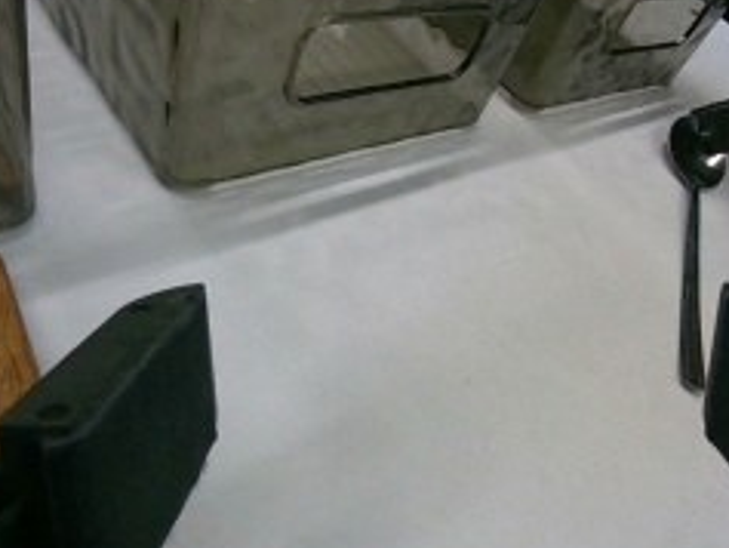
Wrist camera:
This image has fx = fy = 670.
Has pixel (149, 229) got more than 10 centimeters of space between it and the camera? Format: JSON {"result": true}
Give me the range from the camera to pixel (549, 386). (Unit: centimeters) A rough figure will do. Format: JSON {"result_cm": 21}
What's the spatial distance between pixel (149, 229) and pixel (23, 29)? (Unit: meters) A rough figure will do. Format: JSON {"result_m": 0.07}
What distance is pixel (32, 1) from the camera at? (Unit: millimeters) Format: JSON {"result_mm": 258}
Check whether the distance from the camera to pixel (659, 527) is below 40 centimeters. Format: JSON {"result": true}
